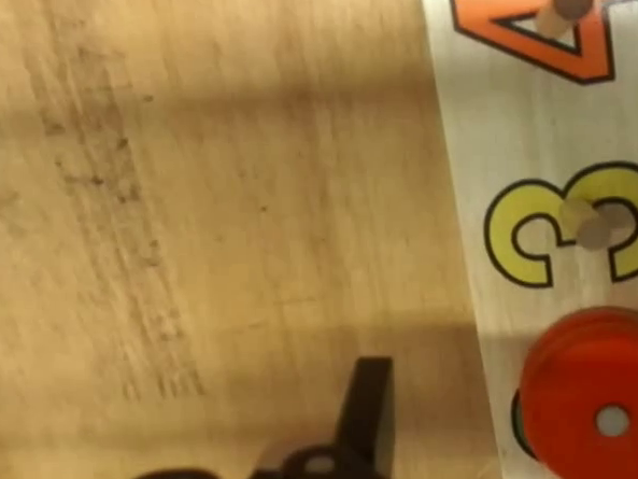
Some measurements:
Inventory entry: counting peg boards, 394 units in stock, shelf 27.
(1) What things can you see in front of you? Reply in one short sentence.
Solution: I can see a wooden surface, a pale board with printed numbers and pegs, a red disc with a hole, and part of a dark gripper.
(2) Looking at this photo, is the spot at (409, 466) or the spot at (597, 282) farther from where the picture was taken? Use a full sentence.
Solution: Given the spot at (409, 466) and the spot at (597, 282), the farther one from the lens is the spot at (409, 466).
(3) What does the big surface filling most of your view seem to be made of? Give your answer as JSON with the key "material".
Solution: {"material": "wood"}
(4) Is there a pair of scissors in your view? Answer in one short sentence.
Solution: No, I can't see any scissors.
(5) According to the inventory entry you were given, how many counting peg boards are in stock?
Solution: 394 units
